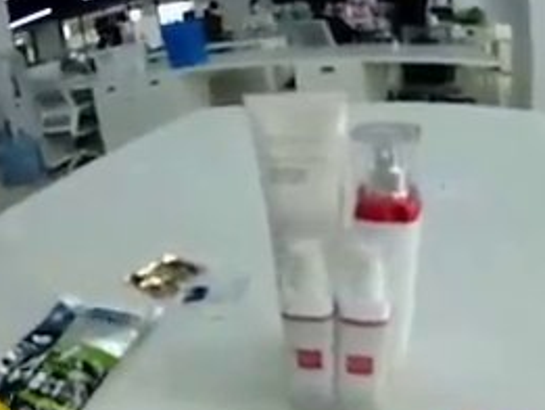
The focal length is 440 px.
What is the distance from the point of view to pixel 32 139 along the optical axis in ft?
10.881

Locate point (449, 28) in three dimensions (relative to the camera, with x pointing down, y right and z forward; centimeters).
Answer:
(-154.7, 157.4, 338.2)

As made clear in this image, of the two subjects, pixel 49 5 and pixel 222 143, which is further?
pixel 49 5

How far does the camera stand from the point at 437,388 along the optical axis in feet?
0.869

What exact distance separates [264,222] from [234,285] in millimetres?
136

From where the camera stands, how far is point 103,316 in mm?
374

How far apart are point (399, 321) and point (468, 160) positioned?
49.6 cm

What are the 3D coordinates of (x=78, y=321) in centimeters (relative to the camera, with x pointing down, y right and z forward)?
(10.7, -18.0, 36.9)

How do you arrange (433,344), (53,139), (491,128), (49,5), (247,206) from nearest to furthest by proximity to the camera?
1. (433,344)
2. (247,206)
3. (491,128)
4. (53,139)
5. (49,5)

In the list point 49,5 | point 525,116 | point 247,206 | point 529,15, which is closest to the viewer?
point 247,206

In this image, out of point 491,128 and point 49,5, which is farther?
point 49,5

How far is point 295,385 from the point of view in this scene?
0.826 feet

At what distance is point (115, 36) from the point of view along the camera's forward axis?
4979 mm

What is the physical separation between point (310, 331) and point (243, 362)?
10.3 centimetres

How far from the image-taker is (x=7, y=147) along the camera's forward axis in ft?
10.583

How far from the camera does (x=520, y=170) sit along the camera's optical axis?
0.611 meters

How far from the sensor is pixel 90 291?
41.8 centimetres

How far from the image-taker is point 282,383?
0.940ft

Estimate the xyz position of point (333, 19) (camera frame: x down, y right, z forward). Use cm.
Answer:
(-173.8, 59.8, 383.5)

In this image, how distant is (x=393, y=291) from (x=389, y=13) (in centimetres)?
425.4

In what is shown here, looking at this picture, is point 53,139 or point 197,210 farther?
point 53,139

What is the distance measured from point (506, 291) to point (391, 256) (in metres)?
0.188

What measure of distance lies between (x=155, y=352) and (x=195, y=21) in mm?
3035
